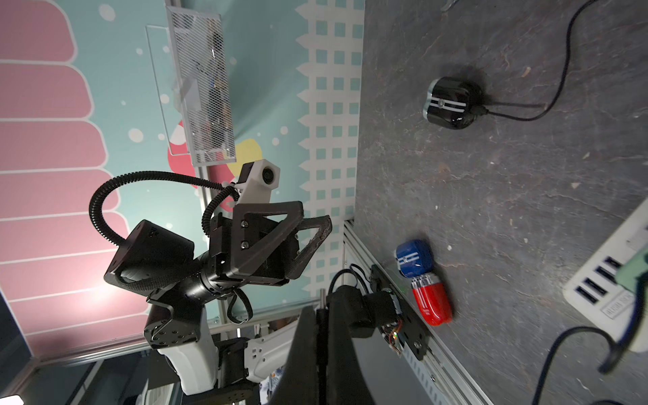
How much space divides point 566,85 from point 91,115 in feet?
2.682

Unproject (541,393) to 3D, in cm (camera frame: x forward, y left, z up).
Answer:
(24.0, -23.7, -19.5)

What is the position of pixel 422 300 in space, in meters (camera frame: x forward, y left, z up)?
(0.366, -0.168, -0.157)

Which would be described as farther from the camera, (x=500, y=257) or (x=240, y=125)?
(x=240, y=125)

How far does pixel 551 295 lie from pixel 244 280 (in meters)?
0.309

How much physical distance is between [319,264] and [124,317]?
0.619 metres

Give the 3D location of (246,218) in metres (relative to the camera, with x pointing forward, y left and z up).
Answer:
(0.231, 0.073, -0.021)

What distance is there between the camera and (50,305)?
0.628m

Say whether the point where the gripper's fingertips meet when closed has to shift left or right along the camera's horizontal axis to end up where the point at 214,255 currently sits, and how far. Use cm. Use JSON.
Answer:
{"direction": "left", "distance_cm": 10.2}

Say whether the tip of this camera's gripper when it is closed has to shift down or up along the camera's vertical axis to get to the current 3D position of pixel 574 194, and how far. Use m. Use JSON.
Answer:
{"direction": "up", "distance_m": 0.052}

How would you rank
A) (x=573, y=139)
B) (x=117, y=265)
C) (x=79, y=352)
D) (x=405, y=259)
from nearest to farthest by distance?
(x=573, y=139) → (x=117, y=265) → (x=405, y=259) → (x=79, y=352)

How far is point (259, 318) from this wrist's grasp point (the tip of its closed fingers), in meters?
0.792

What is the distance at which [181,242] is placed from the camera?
0.261m

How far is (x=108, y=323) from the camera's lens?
2.240ft

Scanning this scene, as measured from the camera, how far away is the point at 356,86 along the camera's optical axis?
2.147ft

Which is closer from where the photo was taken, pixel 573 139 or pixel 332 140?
pixel 573 139

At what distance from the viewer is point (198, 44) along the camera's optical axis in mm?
409

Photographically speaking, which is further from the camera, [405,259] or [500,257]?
[405,259]

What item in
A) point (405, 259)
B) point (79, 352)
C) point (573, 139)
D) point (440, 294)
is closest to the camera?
point (573, 139)

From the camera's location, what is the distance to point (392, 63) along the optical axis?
0.445 meters

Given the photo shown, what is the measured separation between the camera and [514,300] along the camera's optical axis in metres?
0.259

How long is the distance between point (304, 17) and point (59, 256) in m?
0.865

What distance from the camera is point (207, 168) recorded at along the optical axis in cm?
60.7

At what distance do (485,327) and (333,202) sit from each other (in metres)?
0.504

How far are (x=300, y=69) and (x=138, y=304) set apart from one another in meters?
0.802

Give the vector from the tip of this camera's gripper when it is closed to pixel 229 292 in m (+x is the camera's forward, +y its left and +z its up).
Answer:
(0.175, 0.107, -0.056)

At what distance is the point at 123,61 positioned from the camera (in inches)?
19.93
